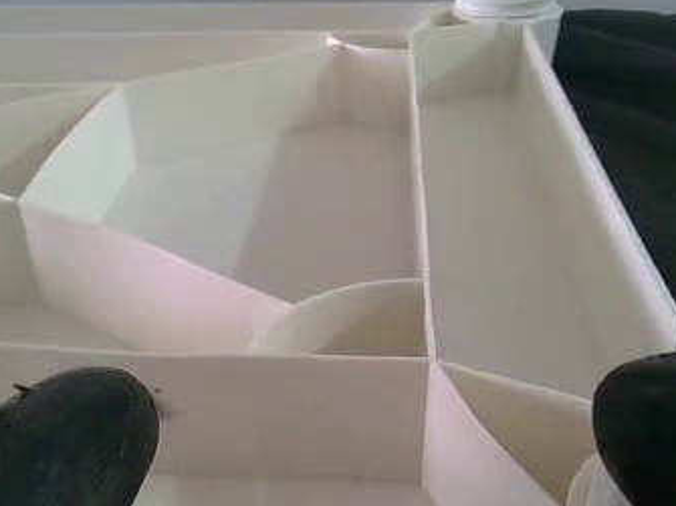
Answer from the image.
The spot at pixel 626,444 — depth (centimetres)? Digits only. 9
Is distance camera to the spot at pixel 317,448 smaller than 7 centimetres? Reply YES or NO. NO
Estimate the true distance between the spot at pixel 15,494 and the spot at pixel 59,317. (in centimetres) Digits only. 12
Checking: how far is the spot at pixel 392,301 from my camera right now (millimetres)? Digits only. 158
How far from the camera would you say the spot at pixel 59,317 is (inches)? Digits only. 7
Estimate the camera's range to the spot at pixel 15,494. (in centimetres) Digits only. 7
